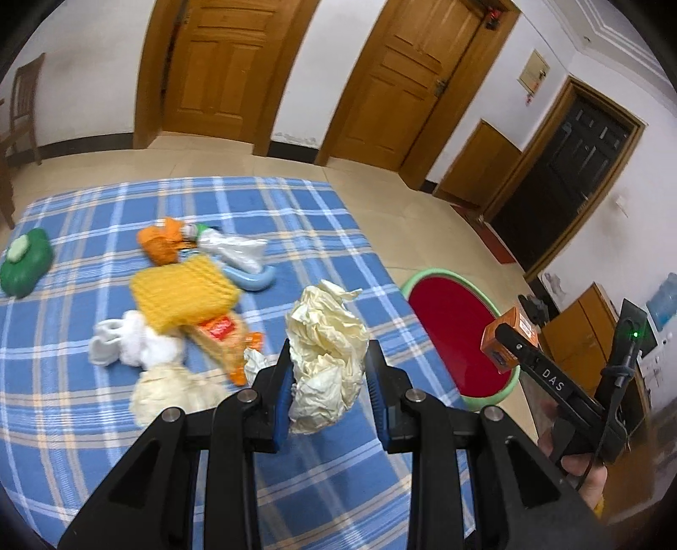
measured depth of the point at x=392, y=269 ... 1.28 meters
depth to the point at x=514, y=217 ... 2.20 meters
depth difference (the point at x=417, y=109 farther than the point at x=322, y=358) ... 1.67 meters
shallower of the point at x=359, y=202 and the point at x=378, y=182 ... the point at x=359, y=202
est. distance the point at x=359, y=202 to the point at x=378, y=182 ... 0.47 meters
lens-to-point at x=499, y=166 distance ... 1.99 meters
